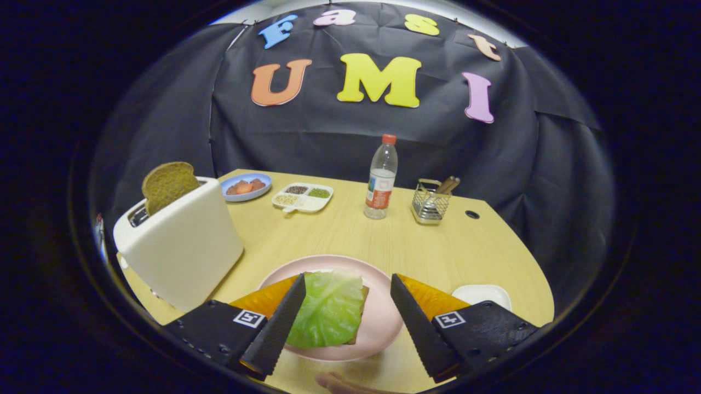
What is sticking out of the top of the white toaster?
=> A slice of brown bread
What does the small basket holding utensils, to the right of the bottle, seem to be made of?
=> Metal wire
ok so the bread at <361, 306> and the round pink plate at <378, 284>, which one is further away from the camera in this shot
=> round pink plate
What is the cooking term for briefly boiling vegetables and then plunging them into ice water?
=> Blanching
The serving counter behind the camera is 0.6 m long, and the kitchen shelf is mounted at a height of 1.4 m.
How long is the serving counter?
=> The serving counter is 0.6 m long.
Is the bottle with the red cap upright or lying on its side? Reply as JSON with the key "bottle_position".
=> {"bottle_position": "upright"}
